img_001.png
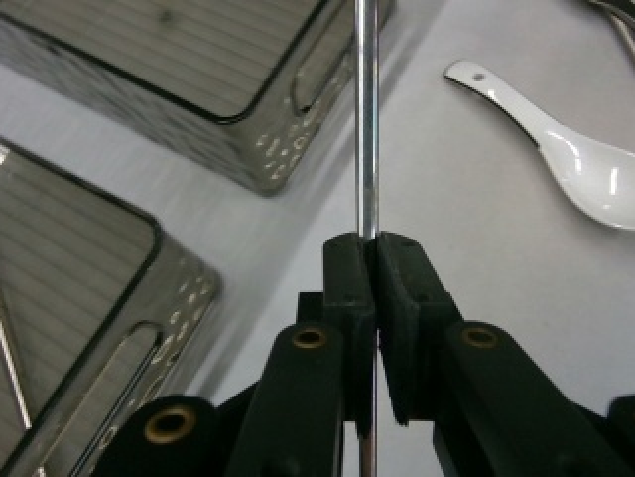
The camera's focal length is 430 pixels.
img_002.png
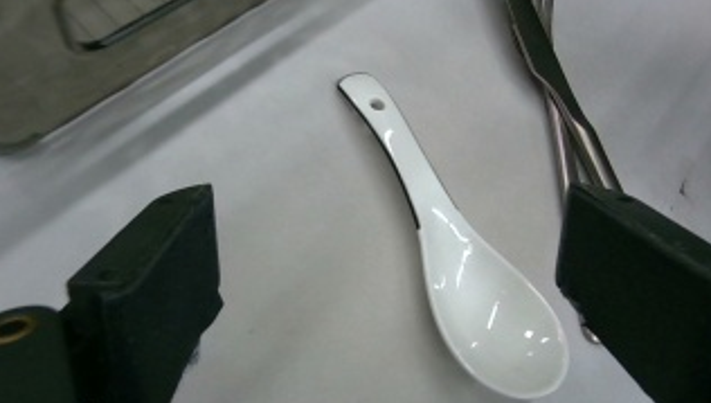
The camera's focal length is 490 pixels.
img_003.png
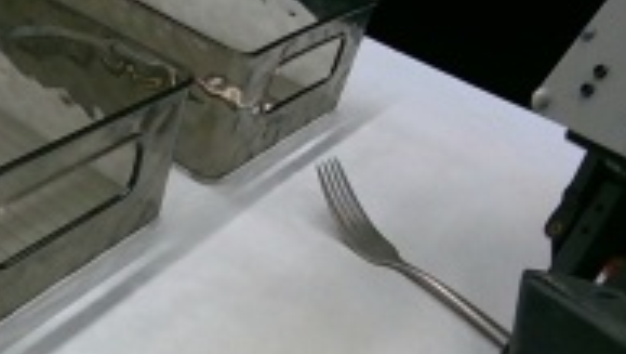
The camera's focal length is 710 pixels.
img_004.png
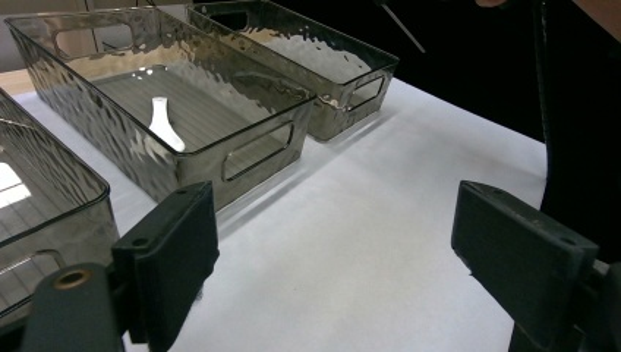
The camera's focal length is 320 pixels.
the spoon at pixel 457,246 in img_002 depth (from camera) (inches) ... 7.3
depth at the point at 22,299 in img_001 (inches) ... 9.1
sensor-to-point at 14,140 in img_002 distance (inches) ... 5.8
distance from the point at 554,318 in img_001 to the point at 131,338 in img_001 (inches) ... 7.3
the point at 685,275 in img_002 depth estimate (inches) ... 2.8
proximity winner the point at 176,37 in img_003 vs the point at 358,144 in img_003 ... point at 176,37 in img_003
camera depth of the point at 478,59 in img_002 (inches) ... 9.0
